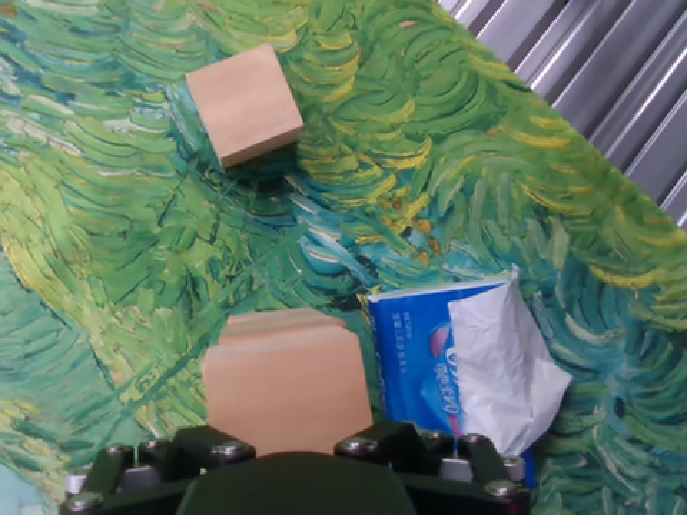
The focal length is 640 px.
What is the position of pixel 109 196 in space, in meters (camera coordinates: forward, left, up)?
(0.457, 0.168, 0.044)

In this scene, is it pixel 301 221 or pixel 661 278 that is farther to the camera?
pixel 661 278

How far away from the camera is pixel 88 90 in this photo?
0.456m

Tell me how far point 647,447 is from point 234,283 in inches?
13.48

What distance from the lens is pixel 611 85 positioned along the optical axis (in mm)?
522

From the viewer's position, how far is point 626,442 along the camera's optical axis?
51.5 cm

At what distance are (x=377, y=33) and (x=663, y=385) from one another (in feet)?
1.147

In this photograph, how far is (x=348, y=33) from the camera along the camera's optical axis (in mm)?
487

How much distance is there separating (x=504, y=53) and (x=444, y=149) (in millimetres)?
90

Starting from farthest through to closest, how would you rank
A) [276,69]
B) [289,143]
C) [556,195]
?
[556,195]
[289,143]
[276,69]

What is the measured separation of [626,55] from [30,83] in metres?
0.453

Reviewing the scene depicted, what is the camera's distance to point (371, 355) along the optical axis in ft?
1.587

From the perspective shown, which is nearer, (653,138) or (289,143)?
(289,143)

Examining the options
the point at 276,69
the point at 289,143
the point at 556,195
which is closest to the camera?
the point at 276,69

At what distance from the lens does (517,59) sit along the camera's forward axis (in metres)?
0.510

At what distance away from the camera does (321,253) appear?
1.578 ft

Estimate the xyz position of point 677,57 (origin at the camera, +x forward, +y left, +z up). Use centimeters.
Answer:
(53.2, -26.6, 15.9)

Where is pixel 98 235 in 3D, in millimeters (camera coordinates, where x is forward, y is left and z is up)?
(455, 176, 16)

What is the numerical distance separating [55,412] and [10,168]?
0.578 ft

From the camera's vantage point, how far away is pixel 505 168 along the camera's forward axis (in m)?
0.504

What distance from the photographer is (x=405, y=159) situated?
1.616ft

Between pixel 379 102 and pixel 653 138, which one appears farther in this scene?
pixel 653 138

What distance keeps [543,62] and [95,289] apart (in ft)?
1.249
